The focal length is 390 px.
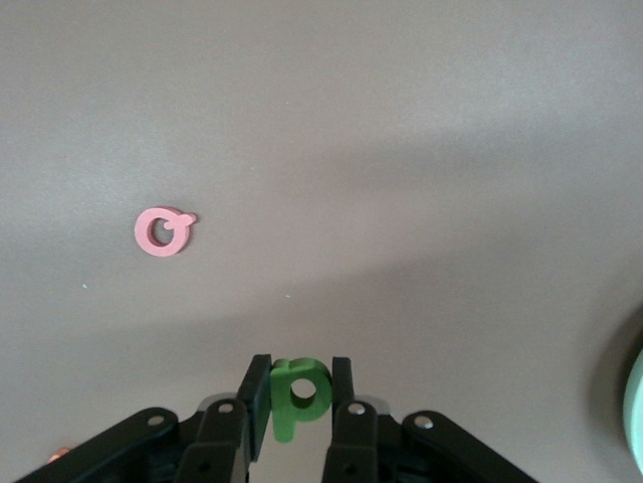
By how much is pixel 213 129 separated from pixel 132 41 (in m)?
0.07

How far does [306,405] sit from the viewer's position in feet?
0.51

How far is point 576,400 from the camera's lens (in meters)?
0.30

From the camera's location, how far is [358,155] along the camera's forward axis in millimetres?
258

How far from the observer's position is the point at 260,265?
26.7cm

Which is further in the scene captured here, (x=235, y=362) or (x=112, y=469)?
(x=235, y=362)

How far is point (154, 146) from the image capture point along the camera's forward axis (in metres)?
0.25

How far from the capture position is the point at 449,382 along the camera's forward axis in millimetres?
294

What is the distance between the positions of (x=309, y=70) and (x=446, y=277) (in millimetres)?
167

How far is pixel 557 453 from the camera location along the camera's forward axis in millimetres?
314

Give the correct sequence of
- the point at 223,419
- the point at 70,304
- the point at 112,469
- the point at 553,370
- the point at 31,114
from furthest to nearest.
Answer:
the point at 553,370 > the point at 70,304 > the point at 31,114 > the point at 223,419 > the point at 112,469

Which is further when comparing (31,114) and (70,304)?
(70,304)

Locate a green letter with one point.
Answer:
[297, 395]

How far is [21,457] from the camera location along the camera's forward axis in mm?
282

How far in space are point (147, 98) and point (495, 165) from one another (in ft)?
0.76

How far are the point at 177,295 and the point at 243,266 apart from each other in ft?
0.17

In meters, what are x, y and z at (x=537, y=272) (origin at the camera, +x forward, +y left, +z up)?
(0.282, -0.155, -0.019)

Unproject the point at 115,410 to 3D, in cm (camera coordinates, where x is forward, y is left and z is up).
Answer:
(28.0, 15.2, -11.9)
